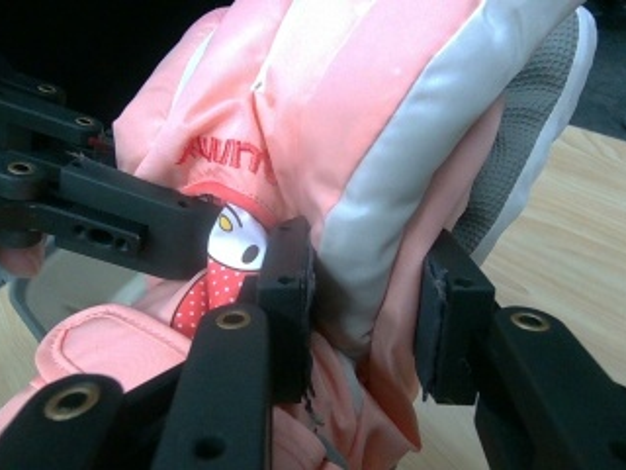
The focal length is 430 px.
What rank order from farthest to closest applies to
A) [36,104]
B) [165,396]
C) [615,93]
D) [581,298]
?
[615,93]
[581,298]
[36,104]
[165,396]

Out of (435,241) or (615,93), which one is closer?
(435,241)

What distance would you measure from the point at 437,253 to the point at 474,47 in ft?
0.125

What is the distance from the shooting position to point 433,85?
2.58 inches

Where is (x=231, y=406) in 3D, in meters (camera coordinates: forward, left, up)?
(0.051, 0.010, -0.021)

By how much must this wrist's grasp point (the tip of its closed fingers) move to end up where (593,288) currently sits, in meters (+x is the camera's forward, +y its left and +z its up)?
(0.197, -0.197, -0.033)

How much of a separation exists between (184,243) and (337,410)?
0.047 meters

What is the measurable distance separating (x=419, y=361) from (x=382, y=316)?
0.46 inches

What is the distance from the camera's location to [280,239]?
0.084m

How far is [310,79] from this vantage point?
0.081 metres

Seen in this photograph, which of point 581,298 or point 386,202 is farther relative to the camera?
point 581,298

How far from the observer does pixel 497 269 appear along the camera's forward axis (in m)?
0.336

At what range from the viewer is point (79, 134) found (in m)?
0.127

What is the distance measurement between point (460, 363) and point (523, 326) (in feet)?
0.047

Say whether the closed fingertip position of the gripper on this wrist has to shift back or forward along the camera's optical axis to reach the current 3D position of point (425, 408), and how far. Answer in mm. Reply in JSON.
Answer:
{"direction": "forward", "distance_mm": 173}

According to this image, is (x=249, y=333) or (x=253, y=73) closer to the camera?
(x=249, y=333)

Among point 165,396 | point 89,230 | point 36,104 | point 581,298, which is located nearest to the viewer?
point 165,396

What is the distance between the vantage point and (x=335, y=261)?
0.269 feet

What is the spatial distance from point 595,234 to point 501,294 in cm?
9.5

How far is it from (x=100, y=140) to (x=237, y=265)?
0.077 metres

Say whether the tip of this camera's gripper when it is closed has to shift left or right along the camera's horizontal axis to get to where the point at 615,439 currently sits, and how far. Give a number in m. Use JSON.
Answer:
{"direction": "right", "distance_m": 0.025}

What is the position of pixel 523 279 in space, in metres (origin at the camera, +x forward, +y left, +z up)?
(0.326, -0.162, -0.034)

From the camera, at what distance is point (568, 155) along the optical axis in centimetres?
38.9

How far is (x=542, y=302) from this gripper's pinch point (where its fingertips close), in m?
0.260

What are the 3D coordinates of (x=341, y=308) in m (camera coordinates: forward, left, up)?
(0.087, -0.006, -0.015)

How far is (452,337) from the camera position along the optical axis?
76mm

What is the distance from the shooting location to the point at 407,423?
9.4 centimetres
